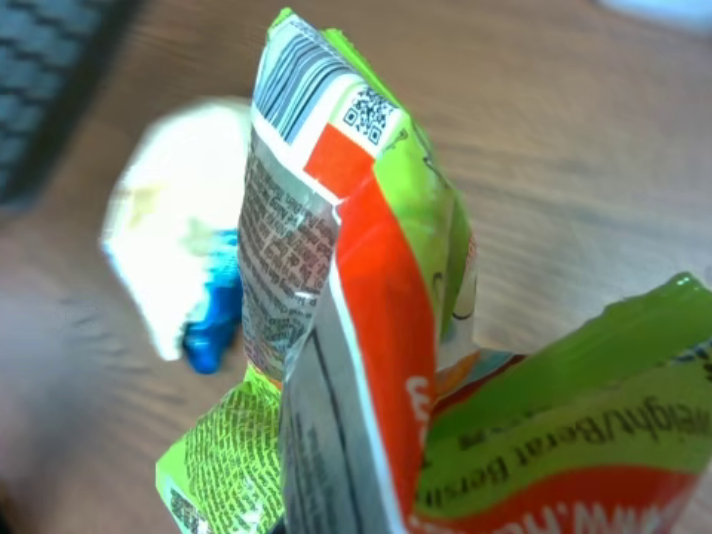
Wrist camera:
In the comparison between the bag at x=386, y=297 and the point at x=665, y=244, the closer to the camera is the bag at x=386, y=297.
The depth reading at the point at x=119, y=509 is 40.3 centimetres.
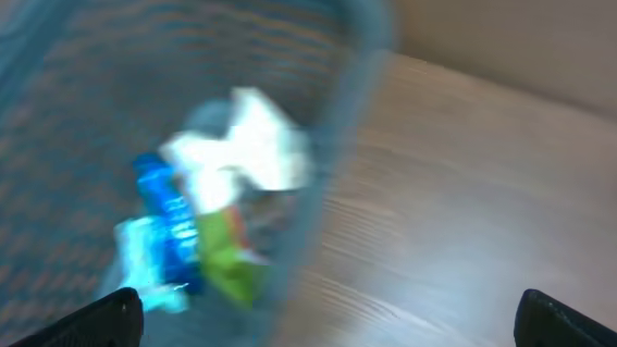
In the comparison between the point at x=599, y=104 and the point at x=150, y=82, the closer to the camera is the point at x=150, y=82.
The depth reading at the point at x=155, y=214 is 46.4 centimetres.
